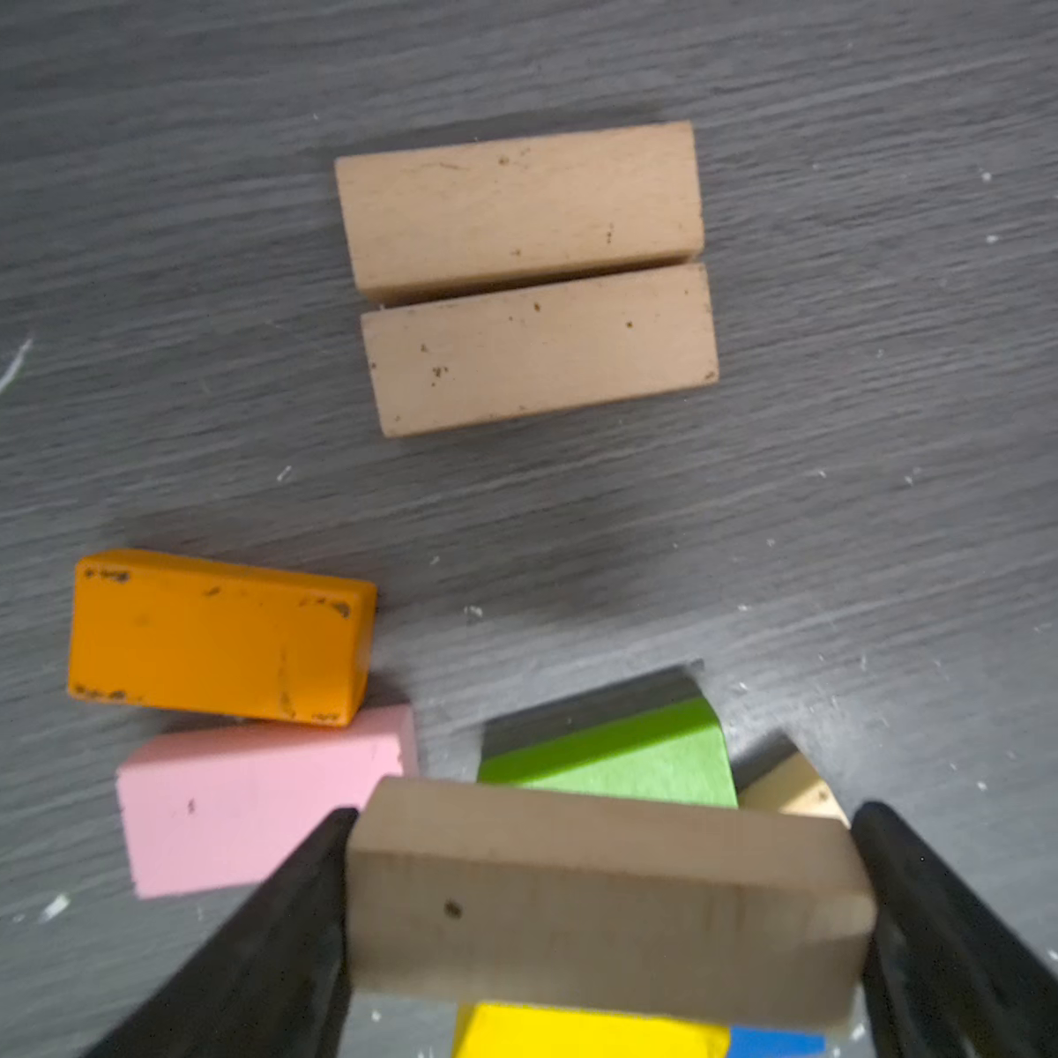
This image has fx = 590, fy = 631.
**Question:** Set the gripper width for the orange block at (194, 633): how wide is it? Use cm. Digits only.
**Answer:** 3.0

